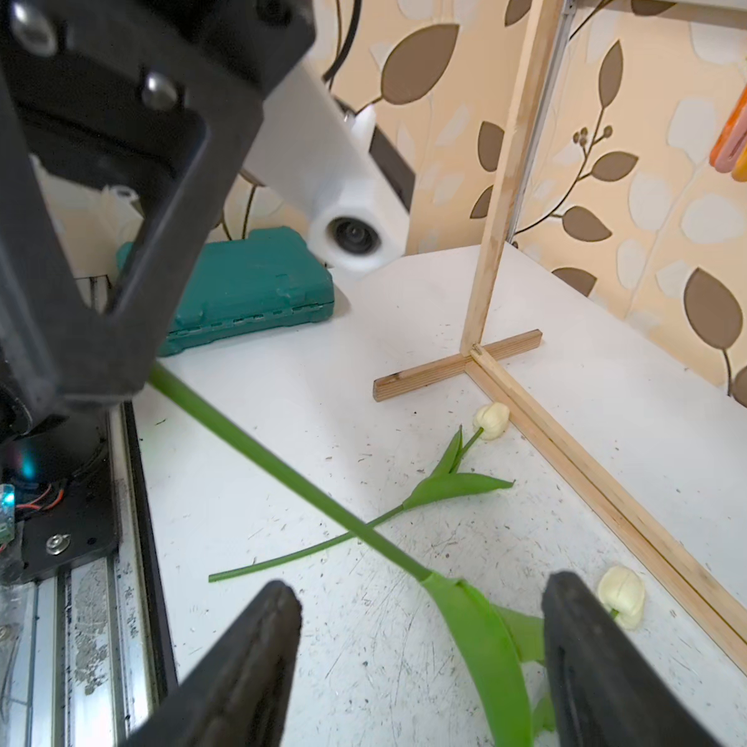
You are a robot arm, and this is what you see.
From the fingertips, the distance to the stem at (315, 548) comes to 285 mm.
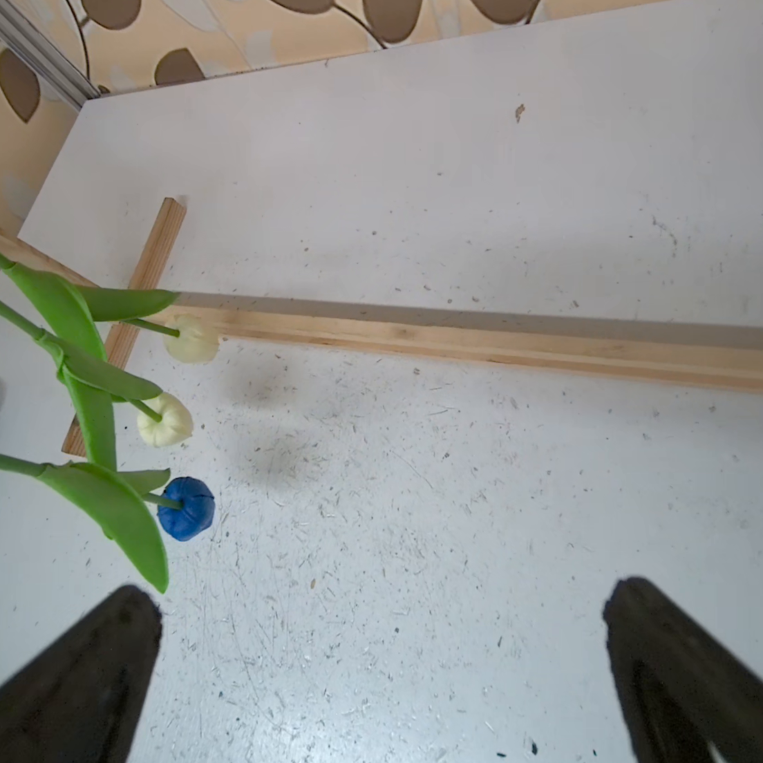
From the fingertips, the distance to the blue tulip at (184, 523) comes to 235 mm.
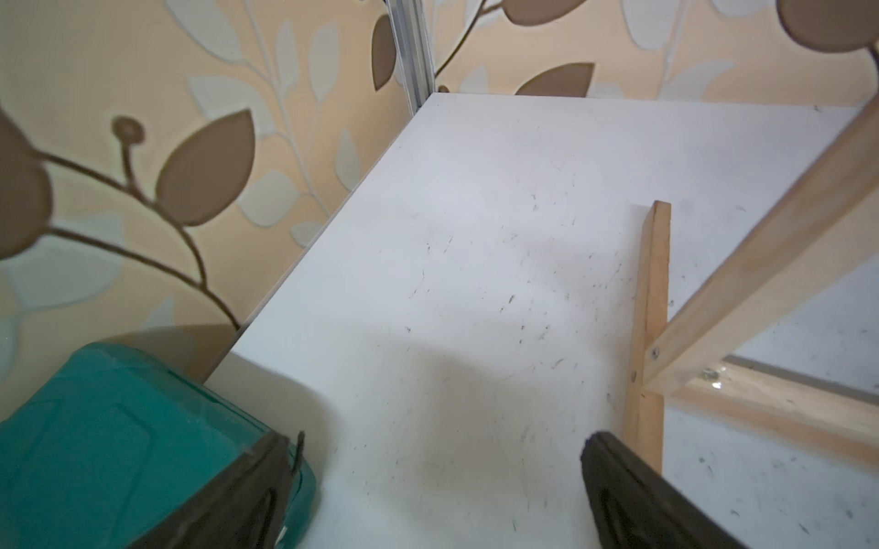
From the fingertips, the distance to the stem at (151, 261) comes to 260 mm.
